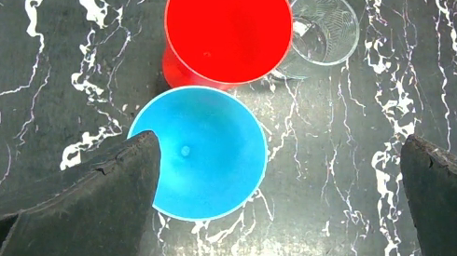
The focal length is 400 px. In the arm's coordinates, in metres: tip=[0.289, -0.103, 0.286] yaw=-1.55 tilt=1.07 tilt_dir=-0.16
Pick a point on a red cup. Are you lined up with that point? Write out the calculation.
Red cup: at (228, 18)
Where the gripper would land if lowered straight down: (204, 151)
Gap right in the image: about 0.006 m
Gap up in the image: about 0.101 m
Image right, in the arm's axes = (cos(yaw), sin(yaw)) = (cos(-1.55), sin(-1.55)) = (0.021, -1.000)
Image up, in the arm's axes = (-sin(yaw), cos(yaw)) = (1.000, 0.021)
Move = gap right * image right + gap up * image up = 0.006 * (0.021, -1.000) + 0.101 * (1.000, 0.021) = (0.101, -0.004) m
New position = tip + move = (0.289, -0.103) + (0.101, -0.004) = (0.390, -0.107) m
Distance to move = sqrt(0.101^2 + (-0.004)^2) = 0.101 m
Lined up (within 0.02 m)? 0.101 >= 0.02, so no
